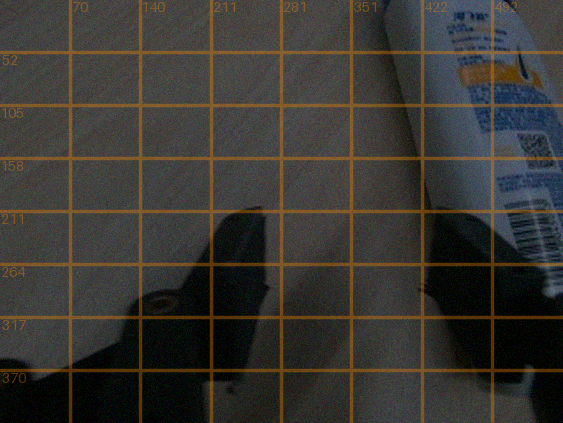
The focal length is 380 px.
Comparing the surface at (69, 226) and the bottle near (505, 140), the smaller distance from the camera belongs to the bottle near (505, 140).
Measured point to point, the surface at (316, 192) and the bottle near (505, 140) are 6.8 centimeters apart.
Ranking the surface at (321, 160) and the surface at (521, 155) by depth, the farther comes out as the surface at (321, 160).
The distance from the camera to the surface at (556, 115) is 12.7 centimeters.
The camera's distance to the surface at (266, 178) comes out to 14.8 centimeters.
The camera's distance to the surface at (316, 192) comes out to 14.8 centimeters.
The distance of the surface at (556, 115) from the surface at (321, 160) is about 8.7 centimeters.
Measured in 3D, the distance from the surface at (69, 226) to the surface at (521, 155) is 15.4 centimeters.
